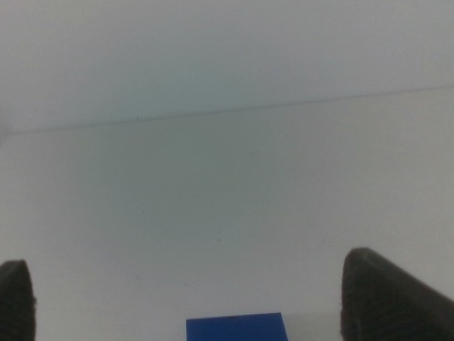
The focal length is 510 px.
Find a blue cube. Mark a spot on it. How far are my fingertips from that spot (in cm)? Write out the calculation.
Where the fingertips would meet: pixel (192, 294), depth ~ 11.9 cm
Blue cube: pixel (240, 339), depth ~ 25.6 cm
Forward = object depth - fingertip depth = 25.6 - 11.9 = 13.7 cm
Right of the fingertips ~ 2.9 cm
Down from the fingertips ~ 5.8 cm
Distance = sqrt(forward**2 + right**2 + down**2) = sqrt(13.7**2 + 2.9**2 + 5.8**2) = 15.2 cm
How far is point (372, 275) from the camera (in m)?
0.102
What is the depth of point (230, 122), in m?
0.605
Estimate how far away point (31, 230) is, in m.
0.454
